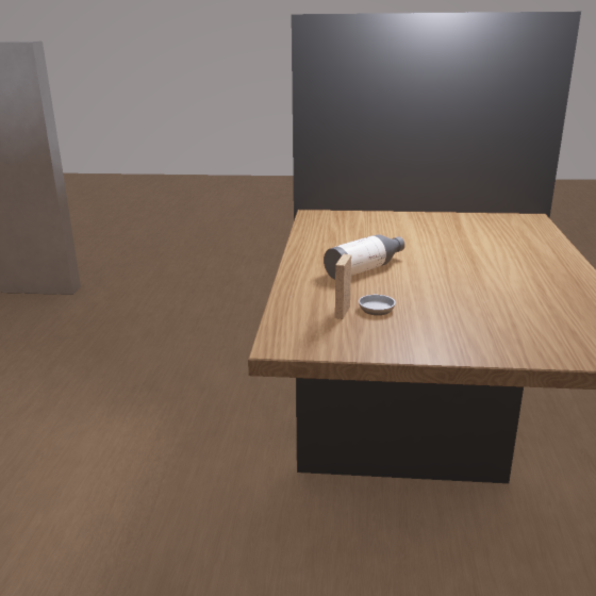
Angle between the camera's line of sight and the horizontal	24 deg
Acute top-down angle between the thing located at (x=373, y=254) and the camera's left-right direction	39 deg
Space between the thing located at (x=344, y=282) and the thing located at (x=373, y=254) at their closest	9.7 cm
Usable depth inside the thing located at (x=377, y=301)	1.1 cm
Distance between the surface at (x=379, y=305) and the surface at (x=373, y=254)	15.7 cm
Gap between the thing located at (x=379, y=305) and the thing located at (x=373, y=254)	9.2 cm
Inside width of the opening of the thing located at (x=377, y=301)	5.8 cm
